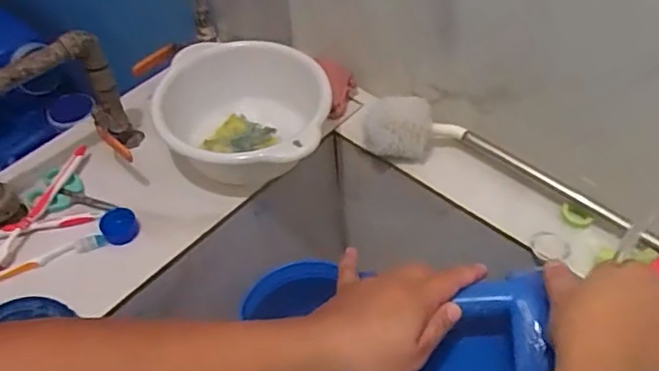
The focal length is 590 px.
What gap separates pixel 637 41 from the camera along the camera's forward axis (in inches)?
20.78

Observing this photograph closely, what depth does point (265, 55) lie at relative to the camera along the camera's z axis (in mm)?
748

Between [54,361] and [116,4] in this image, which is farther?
[116,4]

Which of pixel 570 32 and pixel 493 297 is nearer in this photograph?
pixel 493 297

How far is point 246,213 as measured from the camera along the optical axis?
712mm

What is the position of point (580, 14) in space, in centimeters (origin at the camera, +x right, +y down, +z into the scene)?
(23.0, -15.6, 55.0)

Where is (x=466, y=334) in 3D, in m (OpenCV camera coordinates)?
(0.121, 0.132, 0.520)

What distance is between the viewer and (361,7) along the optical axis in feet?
2.86

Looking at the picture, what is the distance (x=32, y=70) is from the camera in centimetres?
60.5

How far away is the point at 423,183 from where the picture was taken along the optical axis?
2.318 ft

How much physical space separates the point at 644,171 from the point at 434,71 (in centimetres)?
26.3

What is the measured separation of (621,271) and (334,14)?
0.59 metres

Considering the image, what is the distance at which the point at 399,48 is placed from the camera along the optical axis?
36.60 inches

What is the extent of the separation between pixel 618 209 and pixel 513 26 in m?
0.22

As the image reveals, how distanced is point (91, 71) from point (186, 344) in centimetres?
40.6

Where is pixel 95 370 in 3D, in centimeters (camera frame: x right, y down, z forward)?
(-14.1, 11.2, 35.2)

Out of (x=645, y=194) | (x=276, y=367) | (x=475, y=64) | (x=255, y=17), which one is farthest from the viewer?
(x=255, y=17)

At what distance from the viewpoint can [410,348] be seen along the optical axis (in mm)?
425

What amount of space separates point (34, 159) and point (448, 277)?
0.56 m

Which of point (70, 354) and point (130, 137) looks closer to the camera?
point (70, 354)

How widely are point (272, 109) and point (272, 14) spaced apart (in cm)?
15.1

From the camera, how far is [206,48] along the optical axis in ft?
2.48

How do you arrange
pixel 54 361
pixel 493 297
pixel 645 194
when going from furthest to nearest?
pixel 645 194 > pixel 493 297 > pixel 54 361
